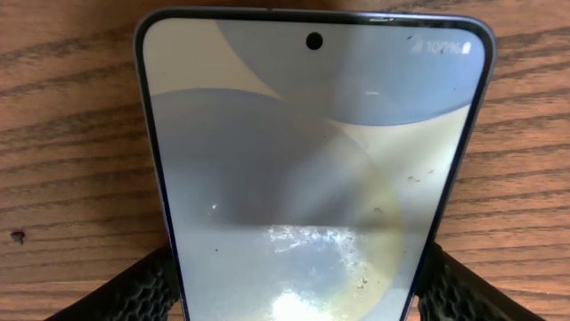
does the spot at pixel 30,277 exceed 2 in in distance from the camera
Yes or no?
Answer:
Yes
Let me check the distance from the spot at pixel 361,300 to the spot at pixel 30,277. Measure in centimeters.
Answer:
Around 11.5 cm
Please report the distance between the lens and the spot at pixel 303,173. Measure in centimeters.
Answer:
Around 7.0 cm
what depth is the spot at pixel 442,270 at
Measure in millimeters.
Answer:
Around 76 mm
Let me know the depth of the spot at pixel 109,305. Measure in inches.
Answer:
Around 2.5 in
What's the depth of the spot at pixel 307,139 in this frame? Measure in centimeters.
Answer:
Around 6.6 cm
